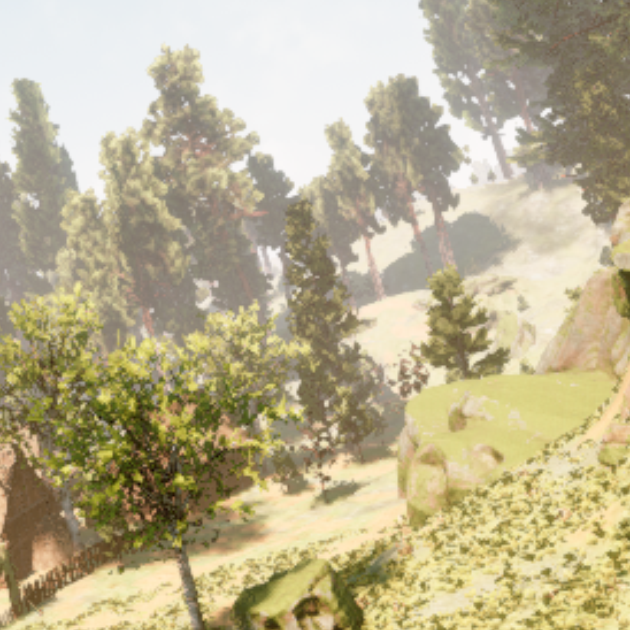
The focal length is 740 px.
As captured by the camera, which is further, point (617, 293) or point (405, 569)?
point (617, 293)

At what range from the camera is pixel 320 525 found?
137ft

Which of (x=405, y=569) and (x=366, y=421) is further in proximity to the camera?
(x=366, y=421)

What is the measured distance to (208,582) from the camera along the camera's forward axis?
3574 cm

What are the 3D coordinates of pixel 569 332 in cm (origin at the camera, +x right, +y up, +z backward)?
(1345, -66, -4517)

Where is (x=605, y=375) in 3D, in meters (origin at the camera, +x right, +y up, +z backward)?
(12.46, -2.47, -36.99)

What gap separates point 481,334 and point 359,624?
126 ft

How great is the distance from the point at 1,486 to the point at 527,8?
67825 mm

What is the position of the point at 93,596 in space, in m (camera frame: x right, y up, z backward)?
(-11.50, -14.12, -37.23)

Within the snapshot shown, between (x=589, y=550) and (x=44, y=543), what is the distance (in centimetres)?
3531

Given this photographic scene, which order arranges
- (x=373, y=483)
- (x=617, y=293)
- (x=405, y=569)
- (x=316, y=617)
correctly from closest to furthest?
(x=316, y=617) → (x=405, y=569) → (x=617, y=293) → (x=373, y=483)

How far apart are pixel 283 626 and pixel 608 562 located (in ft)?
26.6

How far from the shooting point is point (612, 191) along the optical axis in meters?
73.1

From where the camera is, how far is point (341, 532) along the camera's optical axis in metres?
39.3

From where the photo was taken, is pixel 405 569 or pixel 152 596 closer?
pixel 405 569

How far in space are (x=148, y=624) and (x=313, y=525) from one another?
1252 cm

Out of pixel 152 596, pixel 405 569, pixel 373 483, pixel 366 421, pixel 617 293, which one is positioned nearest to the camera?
pixel 405 569

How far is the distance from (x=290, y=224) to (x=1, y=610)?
148ft

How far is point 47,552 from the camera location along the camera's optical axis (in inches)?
1783

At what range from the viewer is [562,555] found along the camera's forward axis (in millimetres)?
21500

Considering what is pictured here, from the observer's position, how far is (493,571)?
22.2 metres

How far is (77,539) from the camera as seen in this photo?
4261 cm

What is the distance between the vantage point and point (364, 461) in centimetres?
6085
